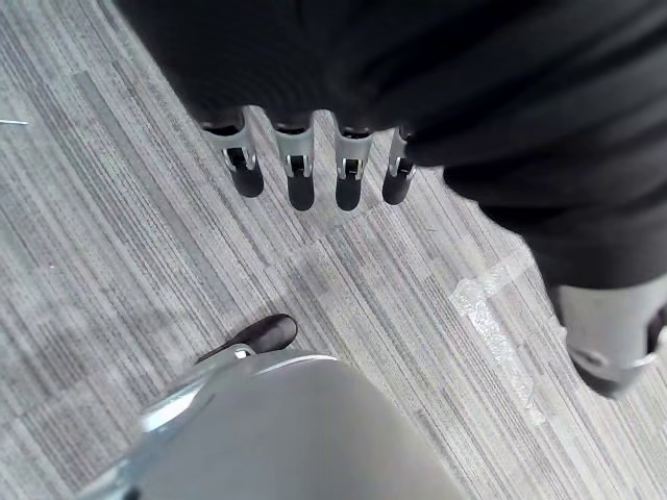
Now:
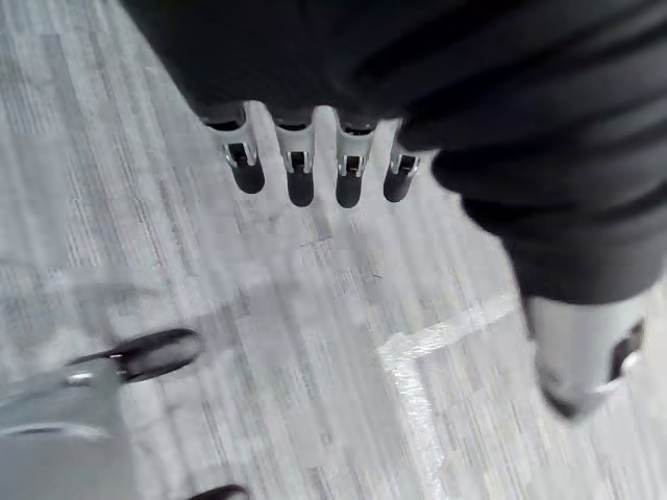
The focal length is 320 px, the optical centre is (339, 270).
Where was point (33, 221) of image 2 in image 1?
[124, 250]
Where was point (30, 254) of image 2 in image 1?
[130, 280]
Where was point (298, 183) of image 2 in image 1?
on the gripper
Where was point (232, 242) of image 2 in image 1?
[296, 227]
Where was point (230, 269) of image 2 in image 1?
[301, 252]
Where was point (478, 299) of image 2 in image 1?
hidden
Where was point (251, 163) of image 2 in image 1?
on the gripper
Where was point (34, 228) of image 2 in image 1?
[127, 256]
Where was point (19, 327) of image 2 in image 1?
[141, 344]
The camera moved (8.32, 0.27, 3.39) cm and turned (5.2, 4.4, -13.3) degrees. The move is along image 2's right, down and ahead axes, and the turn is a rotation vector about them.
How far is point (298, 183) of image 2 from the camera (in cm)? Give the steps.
Match in image 1: it moves with the camera, so can't triangulate
Depth by eye ≈ 22.4 cm
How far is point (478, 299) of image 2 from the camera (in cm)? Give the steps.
Match in image 1: hidden, so can't triangulate
Depth by eye ≈ 80.8 cm
